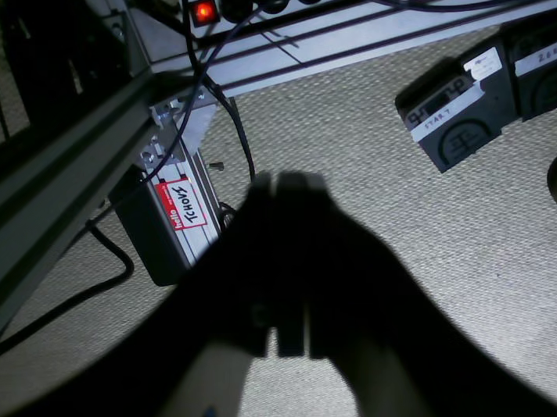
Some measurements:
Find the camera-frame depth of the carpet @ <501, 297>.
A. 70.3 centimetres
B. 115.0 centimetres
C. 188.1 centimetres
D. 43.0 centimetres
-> A
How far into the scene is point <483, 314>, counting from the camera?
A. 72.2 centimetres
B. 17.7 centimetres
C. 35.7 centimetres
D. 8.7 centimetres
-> A
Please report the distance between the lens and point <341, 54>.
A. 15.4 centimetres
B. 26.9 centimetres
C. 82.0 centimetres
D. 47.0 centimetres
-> D
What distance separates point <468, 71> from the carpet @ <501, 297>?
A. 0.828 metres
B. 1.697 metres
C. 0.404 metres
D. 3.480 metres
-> C
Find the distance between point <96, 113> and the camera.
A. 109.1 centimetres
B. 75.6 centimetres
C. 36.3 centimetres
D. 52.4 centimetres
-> C
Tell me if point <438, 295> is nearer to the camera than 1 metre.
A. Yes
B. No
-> A
